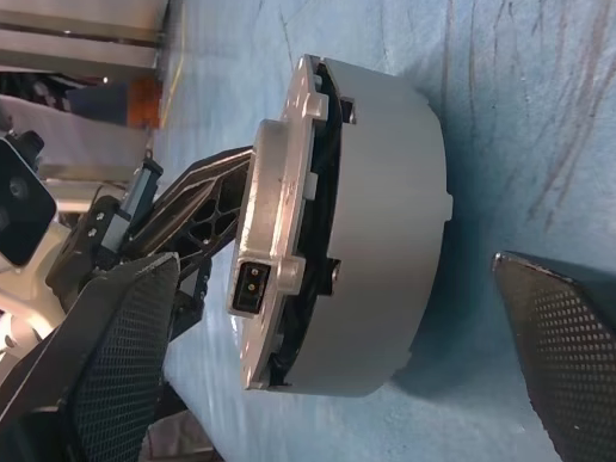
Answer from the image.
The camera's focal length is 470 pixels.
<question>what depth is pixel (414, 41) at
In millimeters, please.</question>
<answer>152 mm</answer>
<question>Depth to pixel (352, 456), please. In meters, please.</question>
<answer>0.186 m</answer>
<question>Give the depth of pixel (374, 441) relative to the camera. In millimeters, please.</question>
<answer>171 mm</answer>
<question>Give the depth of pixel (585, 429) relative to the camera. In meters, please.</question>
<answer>0.076 m</answer>
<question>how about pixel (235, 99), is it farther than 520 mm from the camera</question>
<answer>No</answer>
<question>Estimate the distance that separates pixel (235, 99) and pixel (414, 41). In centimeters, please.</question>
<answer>24.4 cm</answer>
